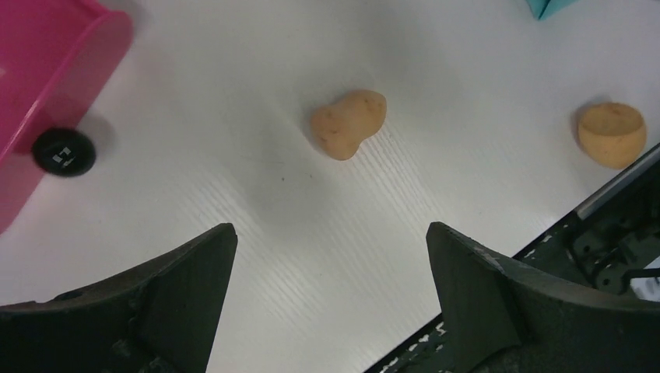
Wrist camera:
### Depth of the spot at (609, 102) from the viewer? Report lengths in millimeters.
258 millimeters

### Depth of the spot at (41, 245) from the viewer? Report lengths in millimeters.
228 millimeters

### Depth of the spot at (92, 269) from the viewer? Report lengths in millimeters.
236 millimeters

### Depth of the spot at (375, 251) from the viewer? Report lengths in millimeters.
265 millimeters

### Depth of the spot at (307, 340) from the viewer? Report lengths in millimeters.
270 millimeters

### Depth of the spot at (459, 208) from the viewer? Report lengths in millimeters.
270 millimeters

